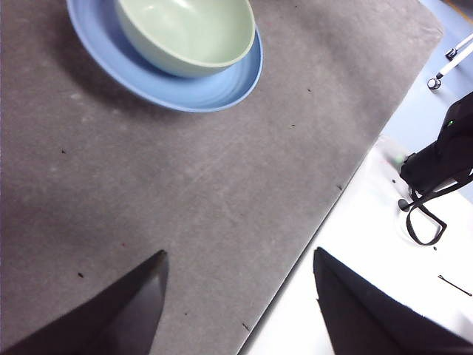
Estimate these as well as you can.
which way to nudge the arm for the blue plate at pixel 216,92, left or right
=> left
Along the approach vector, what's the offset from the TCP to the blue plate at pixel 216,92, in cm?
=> 31.8 cm
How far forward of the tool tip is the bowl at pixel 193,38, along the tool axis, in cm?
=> 37.5 cm
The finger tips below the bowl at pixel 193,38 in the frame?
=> yes
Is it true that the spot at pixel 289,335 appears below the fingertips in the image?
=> yes
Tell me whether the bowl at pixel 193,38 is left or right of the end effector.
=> left
